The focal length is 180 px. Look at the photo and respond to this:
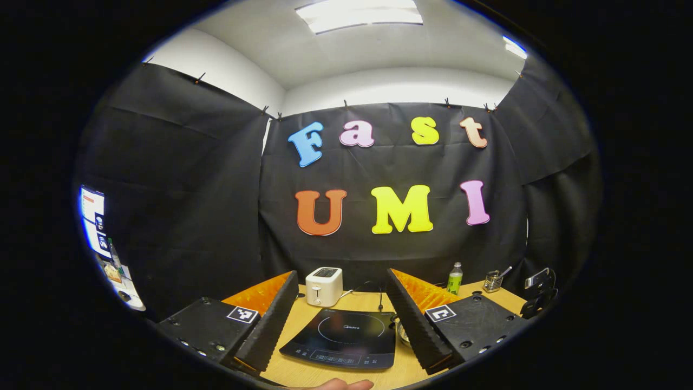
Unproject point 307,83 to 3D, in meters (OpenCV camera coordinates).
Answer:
(-0.477, -1.687, 1.747)

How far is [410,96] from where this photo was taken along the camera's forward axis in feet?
4.43

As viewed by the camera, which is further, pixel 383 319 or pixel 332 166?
pixel 332 166

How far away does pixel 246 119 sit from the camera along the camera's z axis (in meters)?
0.93

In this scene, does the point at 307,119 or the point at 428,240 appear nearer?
the point at 428,240

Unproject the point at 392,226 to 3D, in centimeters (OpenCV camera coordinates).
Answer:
(26.5, 17.2, 90.1)

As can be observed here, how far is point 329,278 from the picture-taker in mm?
597

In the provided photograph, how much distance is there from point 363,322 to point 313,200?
77.4 cm

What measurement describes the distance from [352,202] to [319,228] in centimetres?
24.9

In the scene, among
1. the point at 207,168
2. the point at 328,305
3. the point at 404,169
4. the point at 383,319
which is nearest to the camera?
the point at 383,319

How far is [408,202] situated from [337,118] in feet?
2.61

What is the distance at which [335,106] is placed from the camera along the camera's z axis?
1170mm

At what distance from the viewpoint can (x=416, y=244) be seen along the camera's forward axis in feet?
2.74

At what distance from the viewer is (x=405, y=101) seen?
109.4 cm

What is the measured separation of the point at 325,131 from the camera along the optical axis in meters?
1.08

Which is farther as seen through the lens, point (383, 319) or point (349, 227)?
point (349, 227)

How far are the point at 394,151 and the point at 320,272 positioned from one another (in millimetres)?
842

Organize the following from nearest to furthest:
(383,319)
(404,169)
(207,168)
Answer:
(383,319) → (207,168) → (404,169)

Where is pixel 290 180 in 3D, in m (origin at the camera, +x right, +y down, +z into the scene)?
(-0.342, -0.127, 1.062)

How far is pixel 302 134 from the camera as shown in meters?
1.10

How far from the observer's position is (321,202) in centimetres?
100.0

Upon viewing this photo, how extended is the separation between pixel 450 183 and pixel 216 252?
52.92 inches

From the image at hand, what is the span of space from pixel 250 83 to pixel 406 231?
2.15 m
